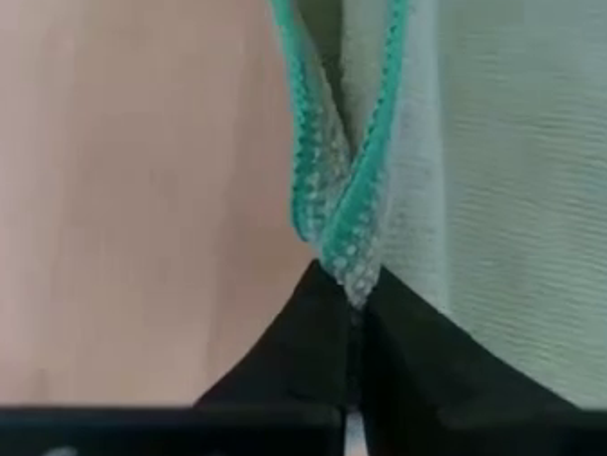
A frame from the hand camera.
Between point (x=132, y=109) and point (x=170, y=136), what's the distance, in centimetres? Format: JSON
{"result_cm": 1.3}
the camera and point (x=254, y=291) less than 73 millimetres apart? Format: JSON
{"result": false}
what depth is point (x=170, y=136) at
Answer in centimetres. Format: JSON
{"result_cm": 16.1}
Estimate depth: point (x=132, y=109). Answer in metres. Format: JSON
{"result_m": 0.162}
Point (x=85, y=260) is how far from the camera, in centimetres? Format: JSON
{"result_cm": 16.7}
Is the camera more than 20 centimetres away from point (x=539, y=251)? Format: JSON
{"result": false}
